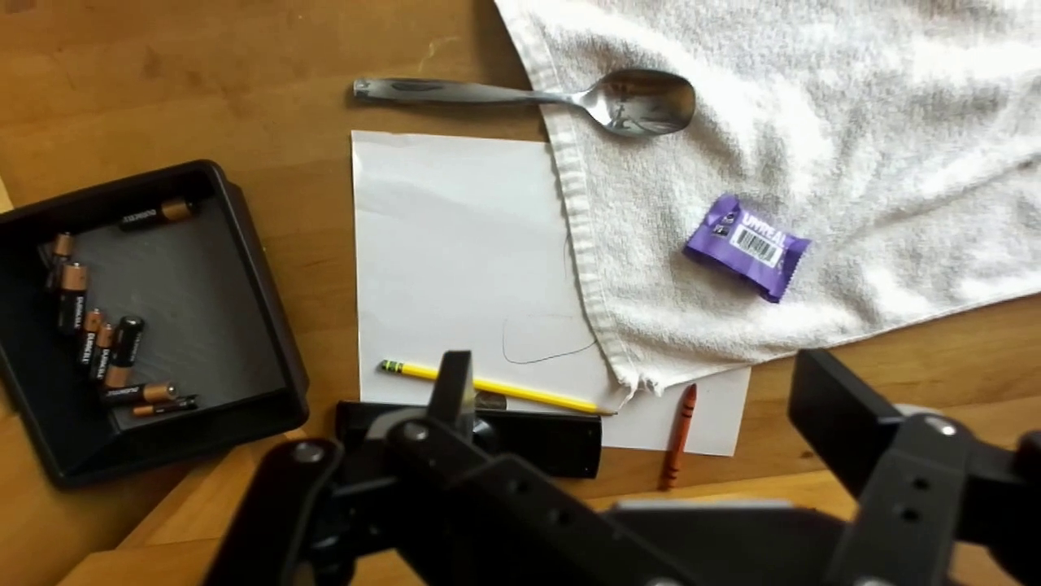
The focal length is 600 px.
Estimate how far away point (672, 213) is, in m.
0.386
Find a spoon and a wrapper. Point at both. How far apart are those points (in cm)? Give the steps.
Spoon: pixel (603, 102), depth ≈ 36.2 cm
Wrapper: pixel (749, 247), depth ≈ 37.6 cm
Difference across the image ≈ 12.8 cm
Depth difference = 37.6 − 36.2 = 1.4 cm
Distance = √(difference across the image² + depth difference²) = √(12.8² + 1.4²) = 12.9 cm
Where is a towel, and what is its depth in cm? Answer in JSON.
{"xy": [822, 138], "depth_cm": 36.7}
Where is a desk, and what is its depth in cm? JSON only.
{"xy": [244, 98], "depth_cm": 37.4}
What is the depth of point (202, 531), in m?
0.366
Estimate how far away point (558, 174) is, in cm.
38.3
